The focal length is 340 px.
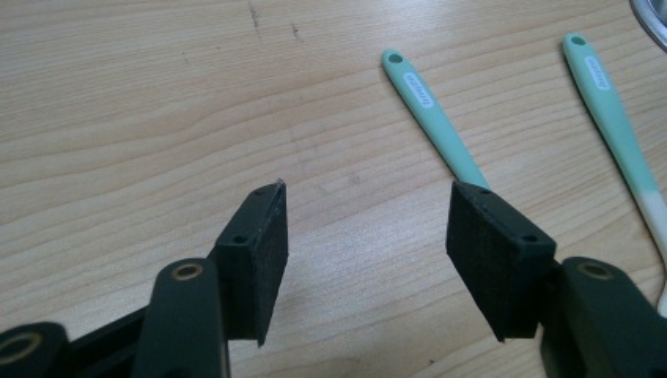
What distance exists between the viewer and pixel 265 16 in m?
0.204

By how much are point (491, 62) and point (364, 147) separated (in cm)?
9.8

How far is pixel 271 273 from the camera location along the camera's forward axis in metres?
0.083

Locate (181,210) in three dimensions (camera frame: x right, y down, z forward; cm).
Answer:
(-6.7, 0.9, 15.0)

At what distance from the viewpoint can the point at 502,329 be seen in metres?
0.076

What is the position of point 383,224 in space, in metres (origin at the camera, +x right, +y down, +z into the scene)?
(0.022, 0.016, 0.152)

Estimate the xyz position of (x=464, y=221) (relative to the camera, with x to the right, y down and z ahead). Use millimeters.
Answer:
(35, 9, 92)

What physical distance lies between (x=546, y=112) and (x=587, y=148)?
0.090 feet

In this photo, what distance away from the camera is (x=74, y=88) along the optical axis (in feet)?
0.577

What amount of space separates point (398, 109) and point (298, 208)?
7.6cm

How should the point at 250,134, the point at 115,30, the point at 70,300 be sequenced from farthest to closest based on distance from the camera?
1. the point at 115,30
2. the point at 250,134
3. the point at 70,300

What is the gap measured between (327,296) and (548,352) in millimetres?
84

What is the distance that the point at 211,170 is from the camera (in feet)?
0.523

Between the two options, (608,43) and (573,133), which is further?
(608,43)

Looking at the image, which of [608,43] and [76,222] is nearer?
[76,222]

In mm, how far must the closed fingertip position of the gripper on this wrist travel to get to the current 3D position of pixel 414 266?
51

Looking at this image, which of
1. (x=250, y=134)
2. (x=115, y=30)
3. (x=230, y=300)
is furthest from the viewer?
(x=115, y=30)

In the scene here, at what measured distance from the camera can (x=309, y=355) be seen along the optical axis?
12.9 cm

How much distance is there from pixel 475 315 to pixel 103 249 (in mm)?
156

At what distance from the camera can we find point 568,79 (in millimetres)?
195

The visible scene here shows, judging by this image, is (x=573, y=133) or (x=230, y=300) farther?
(x=573, y=133)

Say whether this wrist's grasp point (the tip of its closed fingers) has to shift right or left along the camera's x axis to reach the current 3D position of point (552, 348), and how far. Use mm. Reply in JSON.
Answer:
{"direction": "right", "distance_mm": 33}

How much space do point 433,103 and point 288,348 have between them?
132 millimetres

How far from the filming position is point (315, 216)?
152 mm

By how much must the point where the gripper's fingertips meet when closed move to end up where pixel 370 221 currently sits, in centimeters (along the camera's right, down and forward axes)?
(0.6, 1.2, 4.1)

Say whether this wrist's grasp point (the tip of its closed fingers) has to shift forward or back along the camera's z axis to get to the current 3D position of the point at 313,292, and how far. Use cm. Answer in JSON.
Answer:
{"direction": "forward", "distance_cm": 2.7}

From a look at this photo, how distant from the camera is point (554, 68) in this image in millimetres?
198
